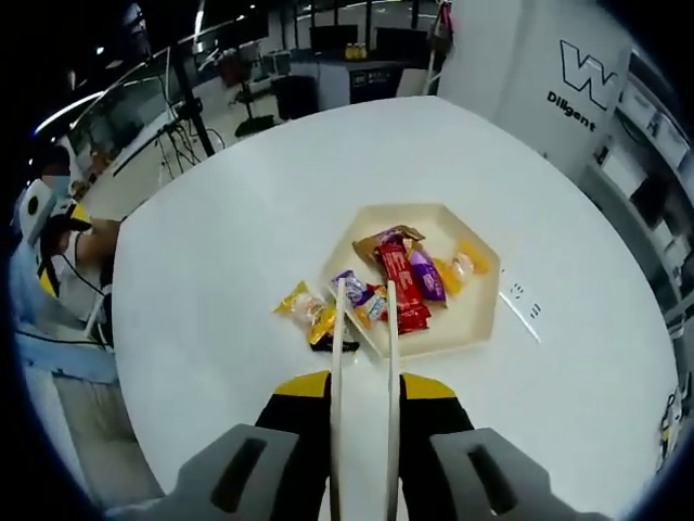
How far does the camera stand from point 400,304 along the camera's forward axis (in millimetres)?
225

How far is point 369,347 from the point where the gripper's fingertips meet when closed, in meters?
0.110

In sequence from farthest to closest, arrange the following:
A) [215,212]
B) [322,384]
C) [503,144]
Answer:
[503,144]
[215,212]
[322,384]

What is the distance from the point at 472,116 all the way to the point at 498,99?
63.15 inches

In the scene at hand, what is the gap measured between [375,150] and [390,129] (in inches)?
4.93

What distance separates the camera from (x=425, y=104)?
626mm

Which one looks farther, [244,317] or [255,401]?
[244,317]

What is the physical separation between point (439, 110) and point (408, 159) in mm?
418

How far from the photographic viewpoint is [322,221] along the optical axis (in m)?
0.322

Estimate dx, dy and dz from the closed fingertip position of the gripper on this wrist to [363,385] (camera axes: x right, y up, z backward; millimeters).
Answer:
(-8, -61, -86)

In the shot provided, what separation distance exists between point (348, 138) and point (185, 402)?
1.867ft

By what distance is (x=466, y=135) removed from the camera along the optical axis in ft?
1.664

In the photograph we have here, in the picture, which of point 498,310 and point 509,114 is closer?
point 498,310

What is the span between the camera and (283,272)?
279 millimetres

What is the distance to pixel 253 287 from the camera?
26.8cm

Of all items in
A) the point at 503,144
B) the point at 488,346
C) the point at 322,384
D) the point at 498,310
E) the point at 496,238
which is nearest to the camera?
the point at 322,384

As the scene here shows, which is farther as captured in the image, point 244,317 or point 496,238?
point 496,238

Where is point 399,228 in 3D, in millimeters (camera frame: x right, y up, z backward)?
(48, 54, -280)

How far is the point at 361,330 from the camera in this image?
21.0 cm

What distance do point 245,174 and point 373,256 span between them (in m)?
0.332

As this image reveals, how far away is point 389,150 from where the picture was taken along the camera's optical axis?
0.431 meters

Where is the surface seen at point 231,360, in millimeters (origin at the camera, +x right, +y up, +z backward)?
(-150, -103, -220)

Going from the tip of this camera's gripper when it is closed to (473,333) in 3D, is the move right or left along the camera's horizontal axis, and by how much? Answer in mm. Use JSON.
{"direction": "right", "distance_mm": 111}

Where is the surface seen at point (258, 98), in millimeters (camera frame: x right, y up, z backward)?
(-1772, 3001, -2809)

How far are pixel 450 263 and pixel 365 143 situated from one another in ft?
1.116

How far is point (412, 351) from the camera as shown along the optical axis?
22.5cm

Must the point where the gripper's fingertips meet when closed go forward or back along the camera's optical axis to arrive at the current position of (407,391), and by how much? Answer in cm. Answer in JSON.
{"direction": "back", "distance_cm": 3.9}
